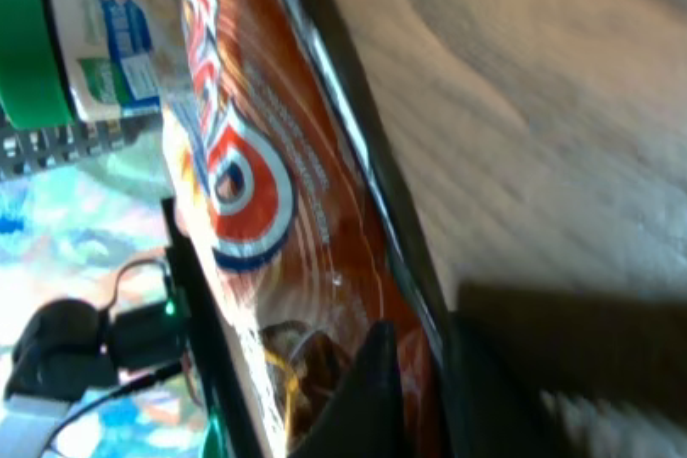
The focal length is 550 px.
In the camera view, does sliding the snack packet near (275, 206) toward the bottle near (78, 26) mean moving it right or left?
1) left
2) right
1) left
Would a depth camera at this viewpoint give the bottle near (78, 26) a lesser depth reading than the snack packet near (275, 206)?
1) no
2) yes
1) no
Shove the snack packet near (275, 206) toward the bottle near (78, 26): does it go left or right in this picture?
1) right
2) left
2) left
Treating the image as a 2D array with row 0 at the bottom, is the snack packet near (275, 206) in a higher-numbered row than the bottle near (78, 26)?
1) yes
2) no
2) no
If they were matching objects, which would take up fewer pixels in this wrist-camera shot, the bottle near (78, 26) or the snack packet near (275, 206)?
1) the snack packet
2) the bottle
2) the bottle
